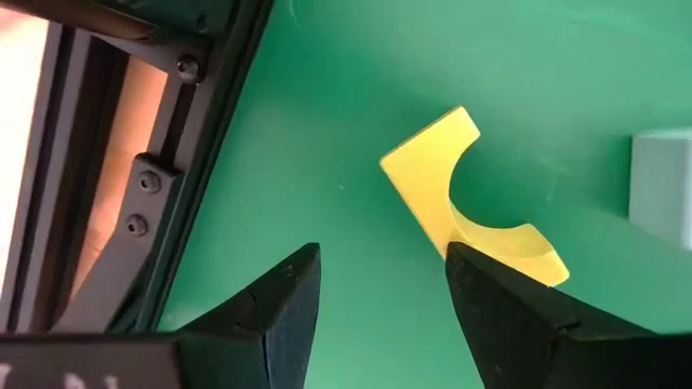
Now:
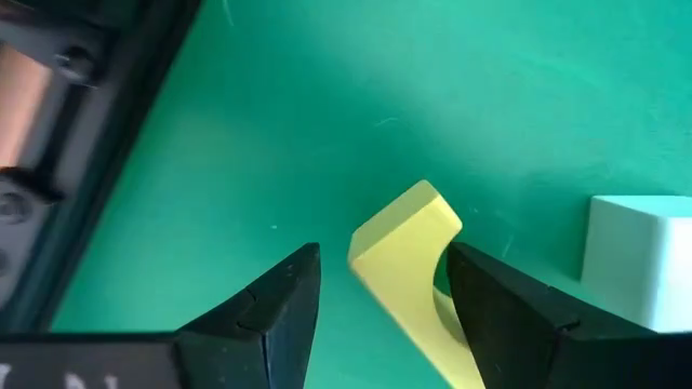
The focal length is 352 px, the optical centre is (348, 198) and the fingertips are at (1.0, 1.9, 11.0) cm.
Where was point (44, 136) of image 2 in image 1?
[166, 126]
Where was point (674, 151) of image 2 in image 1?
out of view
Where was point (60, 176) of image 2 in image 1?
[178, 155]
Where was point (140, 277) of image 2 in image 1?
[237, 234]
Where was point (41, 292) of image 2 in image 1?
[169, 248]
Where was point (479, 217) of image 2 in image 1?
[523, 165]
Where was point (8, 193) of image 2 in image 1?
[146, 171]
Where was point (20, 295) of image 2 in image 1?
[157, 250]
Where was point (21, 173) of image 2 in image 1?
[151, 156]
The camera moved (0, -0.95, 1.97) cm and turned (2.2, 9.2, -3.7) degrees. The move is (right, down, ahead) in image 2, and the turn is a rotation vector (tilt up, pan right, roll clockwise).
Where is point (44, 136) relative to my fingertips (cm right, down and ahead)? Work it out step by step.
Same point in image 1: (166, 126)
Lens distortion: small
Without the rotation = (166, 126) rotated by (-2.2, -9.2, 3.7) degrees = (94, 119)
Shift in x = 94 − 44 = 50 px
Pixels from centre = 94 − 348 = -254 px
Depth = (focal length × move right − pixels from centre × move ahead) / shift = (352 × 0 − (-254) × 1.97) / 50 = (0 − (-500.38)) / 50 = 500.38 / 50 = 10.0 cm
Right of the camera ≈ -8.8 cm
Down from the camera ≈ -1.8 cm
From the fingertips = (right, down, depth) − fingertips = (-8.8, -1.8, 10.0) − (1.0, 1.9, 11.0) = (-9.8, -3.7, -1.0) cm
Between the fingers? no
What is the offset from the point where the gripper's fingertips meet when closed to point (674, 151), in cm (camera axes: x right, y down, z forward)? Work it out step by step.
Same point in image 1: out of view, so can't triangulate
Depth by eye ≈ 10.4 cm
Right of the camera ≈ 9.8 cm
Down from the camera ≈ -1.4 cm
From the fingertips = (right, down, depth) − fingertips = (9.8, -1.4, 10.4) − (1.0, 1.9, 11.0) = (8.8, -3.3, -0.6) cm
Between the fingers? no
